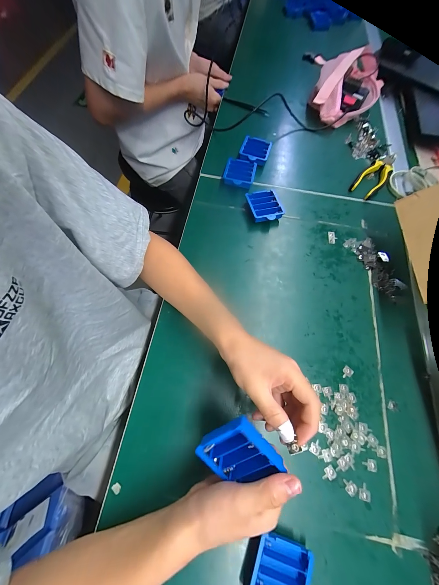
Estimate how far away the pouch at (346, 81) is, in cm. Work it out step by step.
Edges: (308, 103), (377, 62)
Actual span across the view ≈ 21.9 cm
Span in pixels = √((377 − 308)² + (103 − 62)²) = 80 px
Focal length ≈ 210 px
Distance = focal length × actual span ÷ span in pixels = 210 × 21.9 ÷ 80 = 57.5 cm
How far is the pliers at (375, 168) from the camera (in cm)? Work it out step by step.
Edges: (351, 192), (388, 155)
Actual span across the view ≈ 12.2 cm
Span in pixels = √((388 − 351)² + (192 − 155)²) = 52 px
Distance = focal length × actual span ÷ span in pixels = 210 × 12.2 ÷ 52 = 49.3 cm
